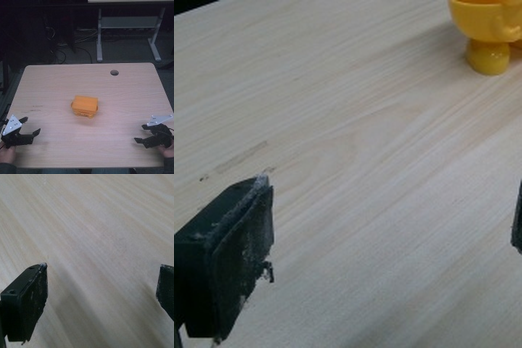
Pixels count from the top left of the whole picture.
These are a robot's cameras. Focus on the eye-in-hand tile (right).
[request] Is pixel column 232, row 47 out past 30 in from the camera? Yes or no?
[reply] No
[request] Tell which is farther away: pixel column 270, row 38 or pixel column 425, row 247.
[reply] pixel column 270, row 38
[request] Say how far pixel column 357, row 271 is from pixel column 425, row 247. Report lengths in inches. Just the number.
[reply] 1.5
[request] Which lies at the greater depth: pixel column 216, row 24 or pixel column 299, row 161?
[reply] pixel column 216, row 24
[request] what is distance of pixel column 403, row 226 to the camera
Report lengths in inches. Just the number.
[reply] 6.9
